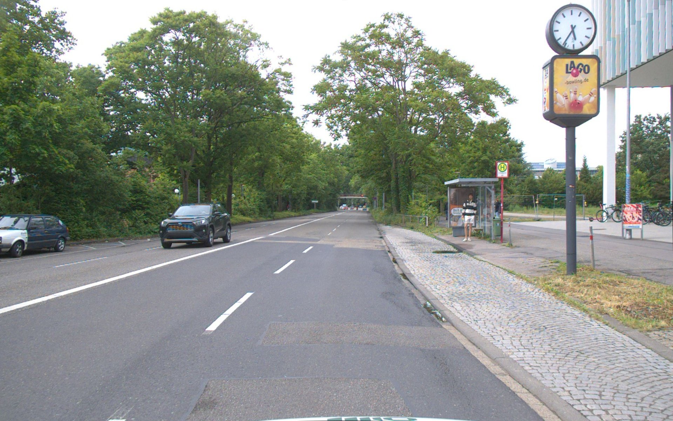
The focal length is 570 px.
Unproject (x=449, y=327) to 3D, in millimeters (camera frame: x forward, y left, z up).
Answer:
(7739, -1469, -1565)

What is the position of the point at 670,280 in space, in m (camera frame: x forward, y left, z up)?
(10.74, -6.23, -1.34)

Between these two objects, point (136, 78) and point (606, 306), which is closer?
point (606, 306)

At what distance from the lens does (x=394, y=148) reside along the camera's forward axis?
4682 cm

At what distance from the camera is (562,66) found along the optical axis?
11006 mm

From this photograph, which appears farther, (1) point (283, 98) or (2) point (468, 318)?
(1) point (283, 98)

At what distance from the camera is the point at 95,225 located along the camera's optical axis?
2749 cm

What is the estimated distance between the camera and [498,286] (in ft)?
36.3

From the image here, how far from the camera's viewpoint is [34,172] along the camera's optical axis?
23741 millimetres

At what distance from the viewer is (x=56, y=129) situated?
22192mm

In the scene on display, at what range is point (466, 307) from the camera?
8.97m

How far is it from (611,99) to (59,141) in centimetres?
3095

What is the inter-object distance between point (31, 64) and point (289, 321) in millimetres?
19951

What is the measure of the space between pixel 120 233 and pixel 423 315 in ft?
80.1

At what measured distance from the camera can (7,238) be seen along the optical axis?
18.6m

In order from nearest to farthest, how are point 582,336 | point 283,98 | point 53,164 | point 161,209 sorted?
point 582,336
point 53,164
point 161,209
point 283,98

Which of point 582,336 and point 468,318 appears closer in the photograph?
point 582,336

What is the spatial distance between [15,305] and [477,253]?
44.1 feet

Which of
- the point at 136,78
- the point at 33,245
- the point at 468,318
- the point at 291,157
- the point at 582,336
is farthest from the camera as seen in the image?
the point at 291,157

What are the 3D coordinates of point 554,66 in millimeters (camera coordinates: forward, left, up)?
(11522, -4322, 2735)

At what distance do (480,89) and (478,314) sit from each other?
35475 millimetres

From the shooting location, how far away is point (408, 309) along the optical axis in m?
9.03

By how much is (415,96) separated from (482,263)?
114 feet
